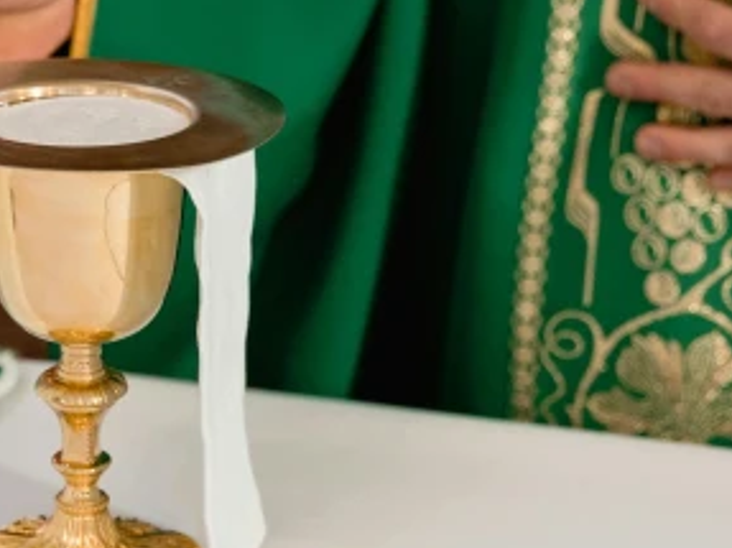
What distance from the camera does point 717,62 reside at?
1207 millimetres

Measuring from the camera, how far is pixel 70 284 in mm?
784

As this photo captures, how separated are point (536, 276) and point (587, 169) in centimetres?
7

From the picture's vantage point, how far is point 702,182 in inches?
47.5

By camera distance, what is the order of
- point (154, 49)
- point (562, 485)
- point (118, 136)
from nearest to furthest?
1. point (118, 136)
2. point (562, 485)
3. point (154, 49)

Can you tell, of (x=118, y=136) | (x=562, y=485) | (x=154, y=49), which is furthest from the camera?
(x=154, y=49)

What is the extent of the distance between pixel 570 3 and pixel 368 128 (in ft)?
0.48

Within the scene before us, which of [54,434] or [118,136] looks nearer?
[118,136]

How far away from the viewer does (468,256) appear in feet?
4.16

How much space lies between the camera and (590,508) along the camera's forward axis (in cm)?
94

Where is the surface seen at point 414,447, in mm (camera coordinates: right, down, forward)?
(22, 80, 1006)

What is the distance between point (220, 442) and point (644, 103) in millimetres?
473

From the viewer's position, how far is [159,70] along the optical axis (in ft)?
2.78

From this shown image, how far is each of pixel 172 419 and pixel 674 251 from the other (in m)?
0.34

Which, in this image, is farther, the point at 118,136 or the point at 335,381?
the point at 335,381

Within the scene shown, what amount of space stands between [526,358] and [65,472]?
0.47 metres

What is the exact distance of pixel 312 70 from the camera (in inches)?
48.9

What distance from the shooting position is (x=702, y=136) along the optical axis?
1186mm

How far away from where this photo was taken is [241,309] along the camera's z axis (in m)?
0.81

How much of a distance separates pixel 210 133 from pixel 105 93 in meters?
0.07

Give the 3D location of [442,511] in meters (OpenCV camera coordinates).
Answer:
(0.03, 0.10, 0.94)

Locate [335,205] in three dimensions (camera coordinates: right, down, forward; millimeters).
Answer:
(-19, -42, 1327)
